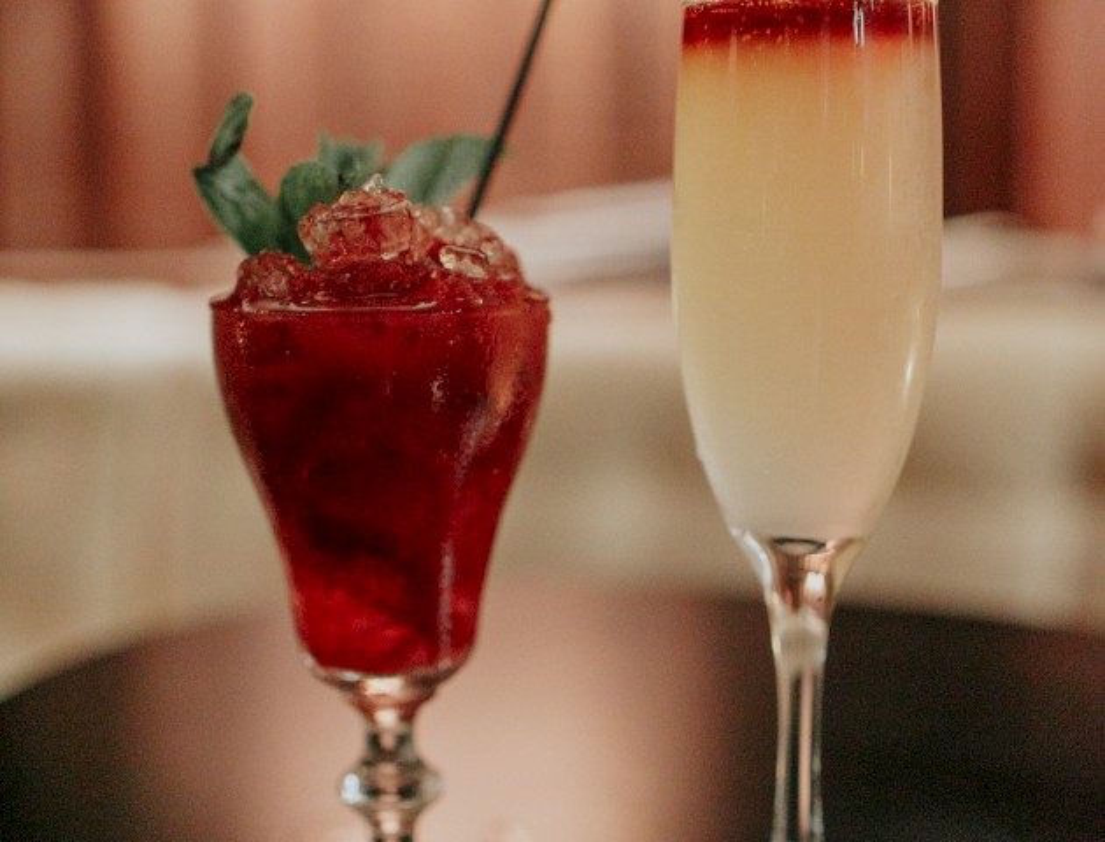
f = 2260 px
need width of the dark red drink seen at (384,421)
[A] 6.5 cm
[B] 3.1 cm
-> A
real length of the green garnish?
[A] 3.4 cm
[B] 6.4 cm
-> B
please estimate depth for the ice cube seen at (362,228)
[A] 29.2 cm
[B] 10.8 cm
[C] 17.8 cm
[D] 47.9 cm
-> D
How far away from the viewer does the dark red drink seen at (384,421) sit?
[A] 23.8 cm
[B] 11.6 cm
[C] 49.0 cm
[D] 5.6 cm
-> C
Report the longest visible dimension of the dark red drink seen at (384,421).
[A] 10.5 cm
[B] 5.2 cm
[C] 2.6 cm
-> A
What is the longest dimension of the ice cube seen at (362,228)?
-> 2.5 cm
